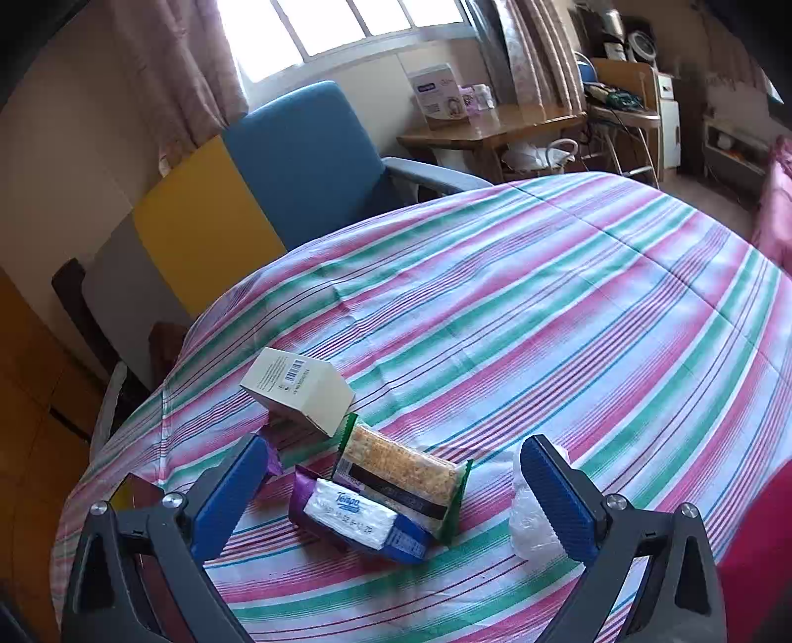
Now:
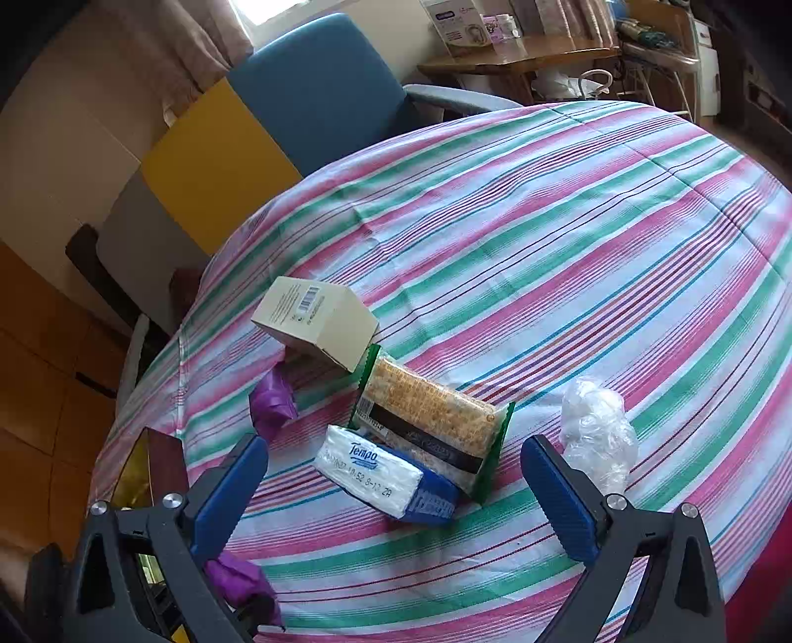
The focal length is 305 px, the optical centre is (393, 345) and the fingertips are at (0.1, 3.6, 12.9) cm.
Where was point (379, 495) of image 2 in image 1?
[362, 532]
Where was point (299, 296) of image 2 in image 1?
[285, 367]
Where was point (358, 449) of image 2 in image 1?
[343, 497]
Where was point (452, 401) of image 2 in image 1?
[420, 461]
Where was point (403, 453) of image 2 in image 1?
[380, 502]
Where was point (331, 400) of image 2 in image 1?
[312, 461]
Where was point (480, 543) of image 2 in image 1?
[449, 579]
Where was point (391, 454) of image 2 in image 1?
[371, 501]
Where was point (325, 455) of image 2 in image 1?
[315, 503]
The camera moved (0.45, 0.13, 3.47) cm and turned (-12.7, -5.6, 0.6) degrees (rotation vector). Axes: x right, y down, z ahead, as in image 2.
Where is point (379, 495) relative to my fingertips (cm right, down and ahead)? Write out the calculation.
Same point in image 1: (362, 532)
Lens distortion: too large to triangulate
Estimated depth ≈ 11.0 cm
Right of the camera ≈ -0.6 cm
Down from the camera ≈ 5.9 cm
From the fingertips = (right, down, depth) - fingertips = (-0.6, 5.9, 11.0) - (0.1, 3.6, 12.9) = (-0.7, 2.3, -1.9) cm
Between the fingers? maybe
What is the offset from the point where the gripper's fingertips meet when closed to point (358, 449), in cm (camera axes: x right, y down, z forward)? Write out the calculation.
Same point in image 1: (343, 497)
Lens distortion: too large to triangulate
Estimated depth ≈ 12.5 cm
Right of the camera ≈ -1.5 cm
Down from the camera ≈ 4.5 cm
From the fingertips = (right, down, depth) - fingertips = (-1.5, 4.5, 12.5) - (0.1, 3.6, 12.9) = (-1.6, 0.9, -0.4) cm
Between the fingers? yes
